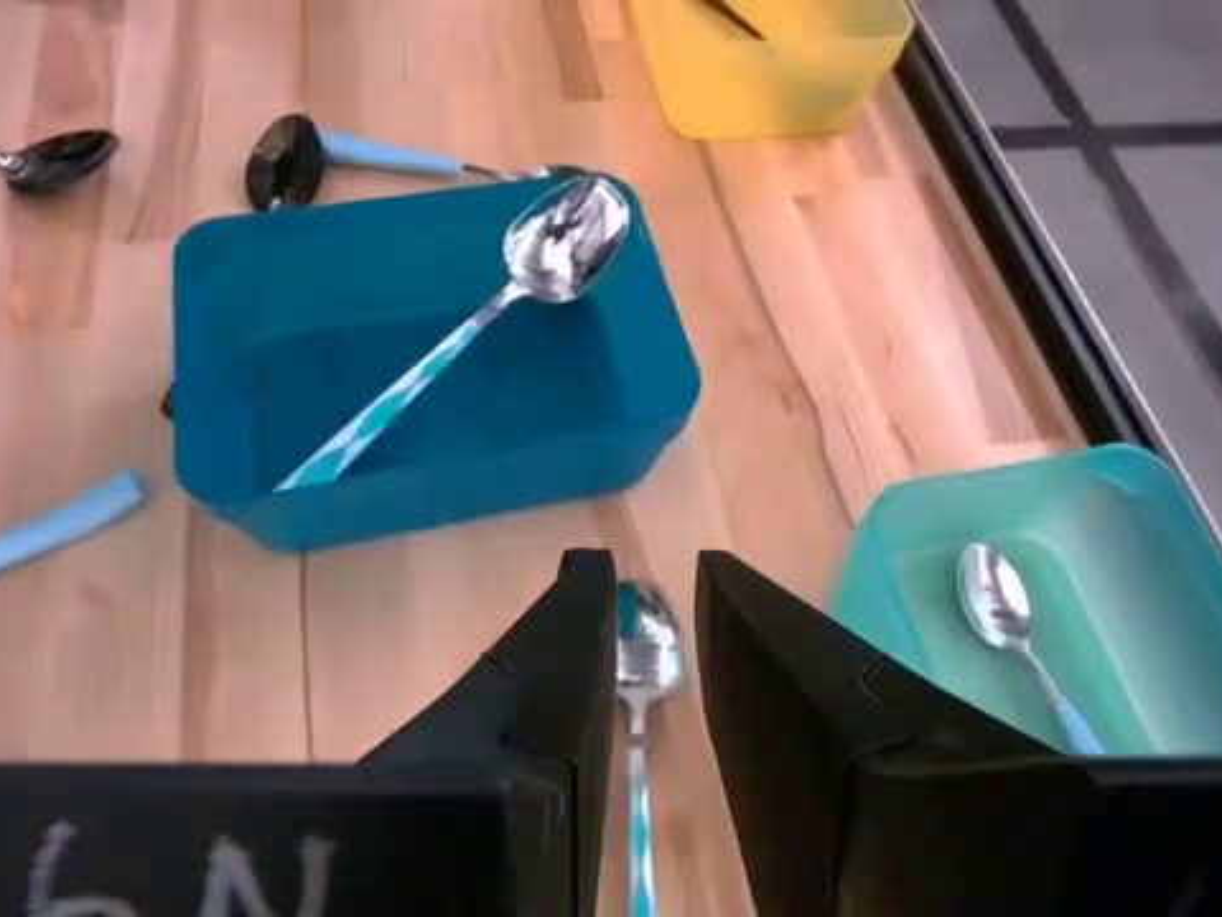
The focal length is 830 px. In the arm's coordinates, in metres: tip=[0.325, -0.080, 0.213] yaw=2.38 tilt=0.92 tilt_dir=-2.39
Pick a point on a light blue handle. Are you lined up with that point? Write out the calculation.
Light blue handle: pixel (115, 497)
Where the gripper would land if it went straight down: (583, 833)
Gap right in the picture ≈ -0.186 m
Gap up in the picture ≈ 0.117 m
Picture right, in the arm's axes = (cos(yaw), sin(yaw)) = (cos(2.38), sin(2.38)) = (-0.724, 0.690)
Picture up, in the arm's axes = (-sin(yaw), cos(yaw)) = (-0.690, -0.724)
Move = gap right × picture right + gap up × picture up = -0.186 × (-0.724, 0.690) + 0.117 × (-0.690, -0.724) = (0.054, -0.213) m
New position = tip + move = (0.325, -0.080) + (0.054, -0.213) = (0.379, -0.293) m
Length of the move = √(0.054² + (-0.213)²) = 0.220 m
Lined up (within 0.02 m)? 0.220 ≥ 0.02, so no
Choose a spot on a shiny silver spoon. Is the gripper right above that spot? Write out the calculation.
Shiny silver spoon: pixel (645, 638)
Where the gripper would land if it went straight down: (583, 833)
Gap right in the picture ≈ 0.022 m
Gap up in the picture ≈ 0.068 m
Picture right, in the arm's axes = (cos(yaw), sin(yaw)) = (cos(2.38), sin(2.38)) = (-0.724, 0.690)
Picture up, in the arm's axes = (-sin(yaw), cos(yaw)) = (-0.690, -0.724)
Move = gap right × picture right + gap up × picture up = 0.022 × (-0.724, 0.690) + 0.068 × (-0.690, -0.724) = (-0.063, -0.034) m
New position = tip + move = (0.325, -0.080) + (-0.063, -0.034) = (0.262, -0.114) m
Length of the move = √((-0.063)² + (-0.034)²) = 0.072 m
Lined up (within 0.02 m)? 0.072 ≥ 0.02, so no
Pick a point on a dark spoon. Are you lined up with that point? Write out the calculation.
Dark spoon: pixel (47, 166)
Where the gripper would land if it went straight down: (583, 833)
Gap right in the picture ≈ -0.264 m
Gap up in the picture ≈ 0.289 m
Picture right, in the arm's axes = (cos(yaw), sin(yaw)) = (cos(2.38), sin(2.38)) = (-0.724, 0.690)
Picture up, in the arm's axes = (-sin(yaw), cos(yaw)) = (-0.690, -0.724)
Move = gap right × picture right + gap up × picture up = -0.264 × (-0.724, 0.690) + 0.289 × (-0.690, -0.724) = (-0.008, -0.391) m
New position = tip + move = (0.325, -0.080) + (-0.008, -0.391) = (0.317, -0.471) m
Length of the move = √((-0.008)² + (-0.391)²) = 0.391 m
Lined up (within 0.02 m)? 0.391 ≥ 0.02, so no
